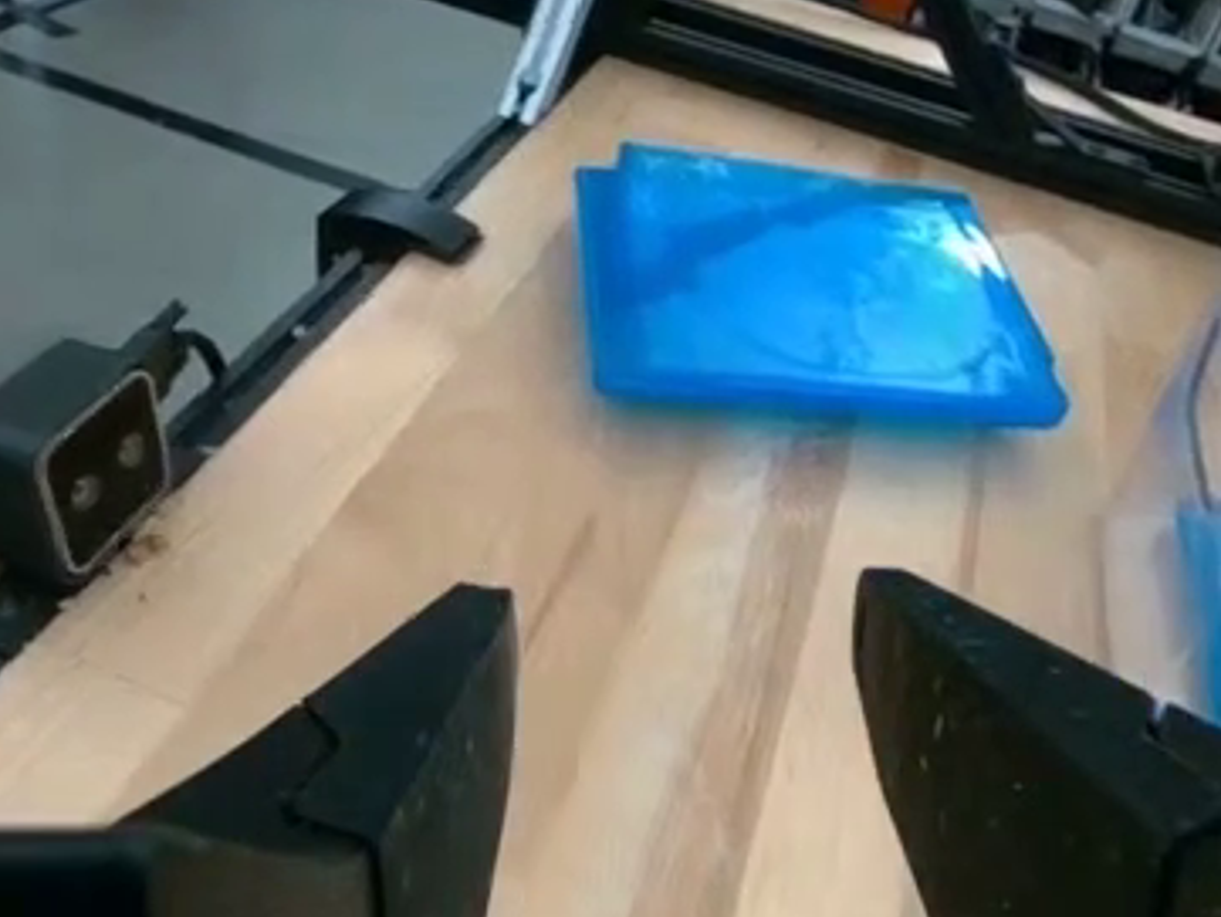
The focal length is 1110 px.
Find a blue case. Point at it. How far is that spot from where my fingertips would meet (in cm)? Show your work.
Where the fingertips would meet: pixel (690, 612), depth ≈ 10.9 cm
Blue case: pixel (799, 292), depth ≈ 42.6 cm
Ahead = object depth - fingertip depth = 42.6 - 10.9 = 31.7 cm
Right of the fingertips ≈ 7.3 cm
Down from the fingertips ≈ -6.9 cm
Straight-line distance = √(ahead² + right² + down²) = √(31.7² + 7.3² + (-6.9)²) = 33.3 cm
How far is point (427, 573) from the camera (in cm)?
31.4
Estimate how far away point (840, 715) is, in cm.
30.0
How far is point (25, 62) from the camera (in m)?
2.167
